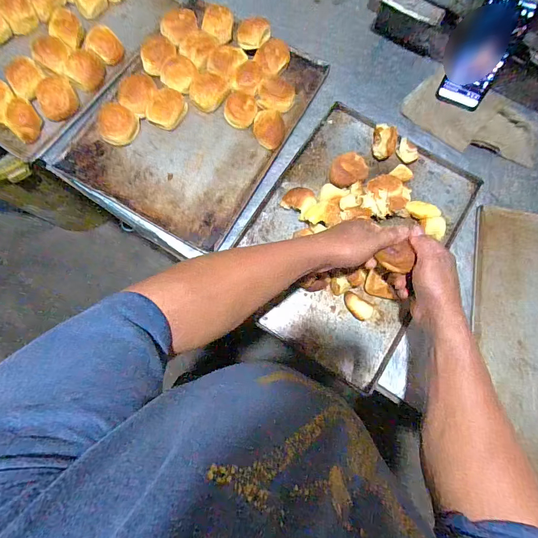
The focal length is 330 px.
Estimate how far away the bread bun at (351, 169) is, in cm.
58.3
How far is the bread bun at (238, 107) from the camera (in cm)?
60.7
